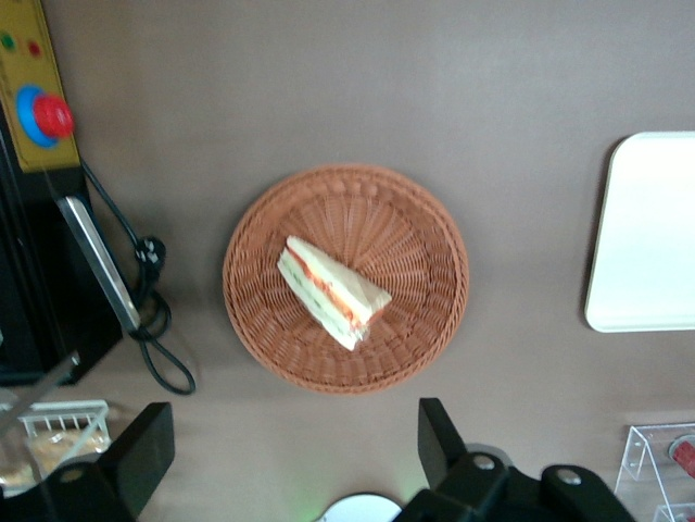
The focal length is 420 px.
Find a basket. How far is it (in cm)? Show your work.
Location: (418, 222)
Endpoints: (223, 279), (468, 279)
Apparent span = 468 - 223 = 245 px
Physical span ~ 29.3 cm
Depth = focal length * physical span / apparent span = 420 * 29.3 / 245 = 50.2 cm
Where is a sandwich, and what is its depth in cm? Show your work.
Location: (331, 291)
Endpoints: (310, 313), (342, 265)
Apparent span = sqrt((342 - 310)**2 + (313 - 265)**2) = 58 px
Physical span ~ 6.7 cm
Depth = focal length * physical span / apparent span = 420 * 6.7 / 58 = 48.5 cm
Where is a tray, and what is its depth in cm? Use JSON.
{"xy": [653, 228], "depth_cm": 54.3}
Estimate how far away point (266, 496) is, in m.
0.669
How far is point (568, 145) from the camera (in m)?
0.512
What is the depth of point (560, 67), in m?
0.485
